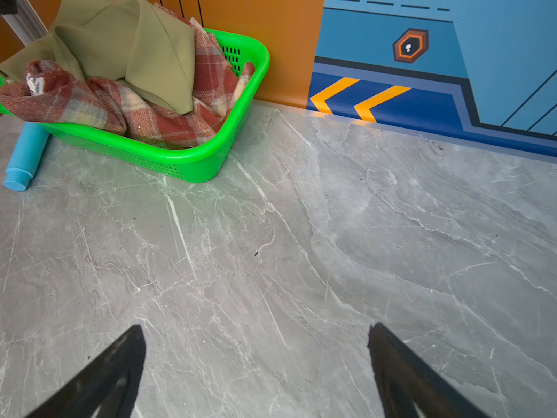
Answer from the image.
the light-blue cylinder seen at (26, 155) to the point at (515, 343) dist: 67.8 cm
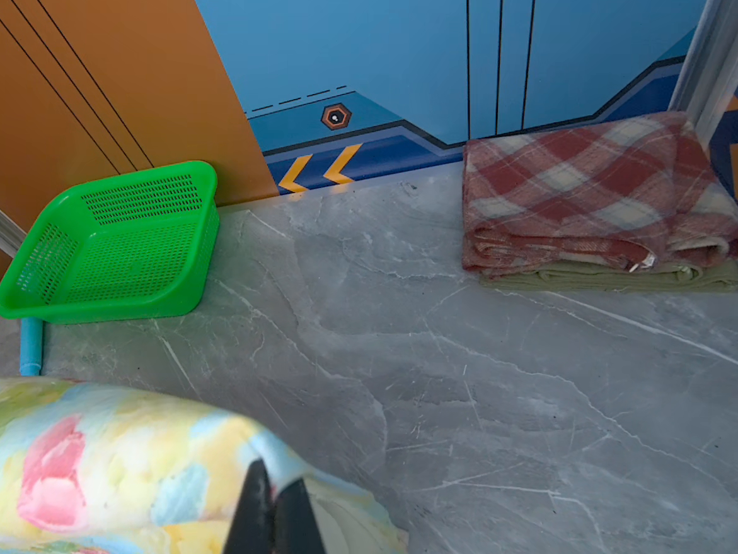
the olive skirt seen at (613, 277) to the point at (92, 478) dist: 55.0 cm
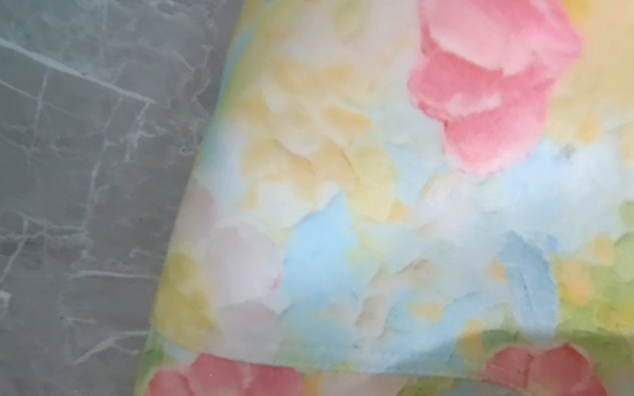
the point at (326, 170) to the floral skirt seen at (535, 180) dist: 4.5 cm
